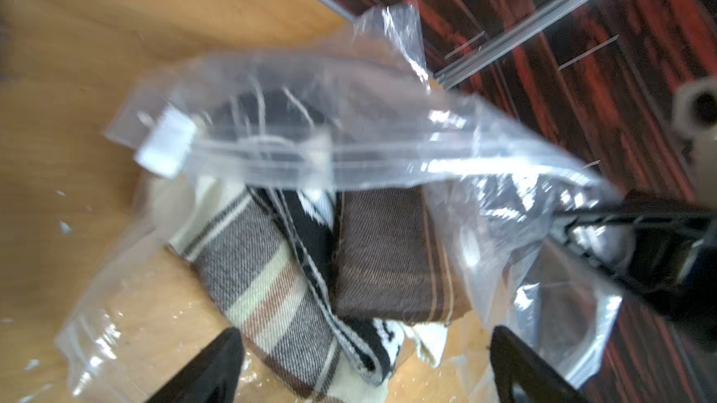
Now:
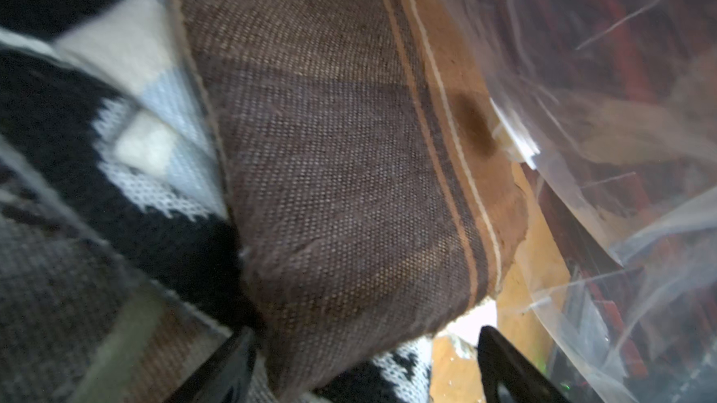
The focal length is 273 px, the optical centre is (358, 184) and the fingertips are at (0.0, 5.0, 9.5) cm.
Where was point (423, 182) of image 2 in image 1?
[418, 242]
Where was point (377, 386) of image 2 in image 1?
[374, 335]
